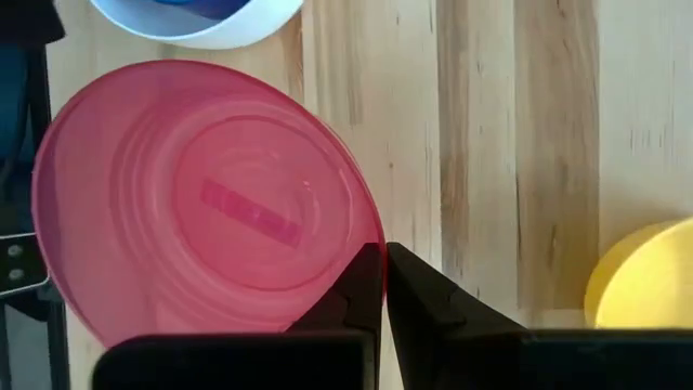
### What distance separates point (471, 43) from the camera?
A: 202.6 cm
B: 95.2 cm
C: 21.0 cm
D: 44.7 cm
C: 21.0 cm

### How far back from the lens is point (606, 55)?
A: 160.5 cm
B: 39.2 cm
C: 19.3 cm
D: 79.3 cm
C: 19.3 cm

### I want to know how far point (655, 223) is from point (471, 43).
A: 14.4 cm
B: 29.1 cm
C: 58.7 cm
A: 14.4 cm

### depth of point (655, 223)
A: 35.2 cm
B: 19.2 cm
B: 19.2 cm

### Range to point (34, 95)?
A: 59.1 cm
B: 120.2 cm
C: 14.3 cm
D: 29.0 cm
D: 29.0 cm

### How far from the camera would you say point (169, 122) is?
A: 18.1 cm
B: 12.2 cm
B: 12.2 cm

